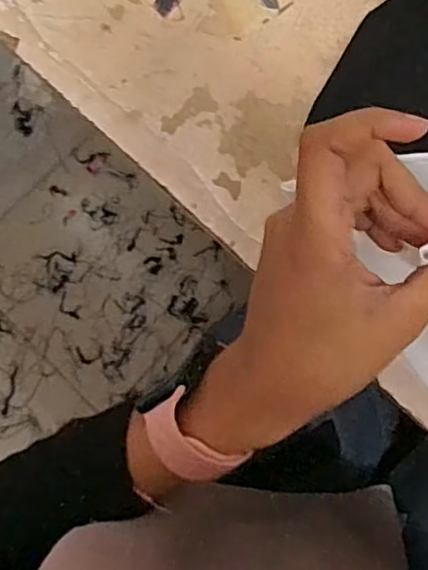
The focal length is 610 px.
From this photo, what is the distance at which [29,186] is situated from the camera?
111.8cm

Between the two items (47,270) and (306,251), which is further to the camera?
(47,270)

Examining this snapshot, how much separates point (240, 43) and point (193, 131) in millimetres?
65

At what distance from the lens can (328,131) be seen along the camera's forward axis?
0.712ft

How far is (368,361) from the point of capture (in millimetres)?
253

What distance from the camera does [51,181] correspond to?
112.9 centimetres

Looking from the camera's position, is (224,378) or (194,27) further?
(194,27)

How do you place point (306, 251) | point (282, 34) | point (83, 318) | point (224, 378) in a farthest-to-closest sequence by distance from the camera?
point (83, 318) > point (282, 34) > point (224, 378) > point (306, 251)

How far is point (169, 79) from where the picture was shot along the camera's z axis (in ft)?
1.212

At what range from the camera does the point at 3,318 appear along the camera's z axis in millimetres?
1130

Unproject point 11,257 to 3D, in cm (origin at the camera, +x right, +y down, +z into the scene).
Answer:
(-35.1, -5.6, 113.2)

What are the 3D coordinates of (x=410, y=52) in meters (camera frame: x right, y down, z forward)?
(0.119, -0.140, 0.344)

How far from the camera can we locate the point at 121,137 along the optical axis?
36.8 cm

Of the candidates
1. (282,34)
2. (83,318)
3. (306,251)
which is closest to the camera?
(306,251)

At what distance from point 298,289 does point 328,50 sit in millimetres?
190

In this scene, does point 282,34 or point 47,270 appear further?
point 47,270

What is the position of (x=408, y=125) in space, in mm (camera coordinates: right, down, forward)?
(74, -60, 222)

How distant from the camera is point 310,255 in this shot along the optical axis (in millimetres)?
235

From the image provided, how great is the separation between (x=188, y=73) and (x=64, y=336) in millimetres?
820

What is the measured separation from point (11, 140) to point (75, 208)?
18.3 centimetres

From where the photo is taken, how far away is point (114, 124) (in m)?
0.370

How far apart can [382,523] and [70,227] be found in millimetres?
822

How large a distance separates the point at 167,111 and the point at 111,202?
2.550ft
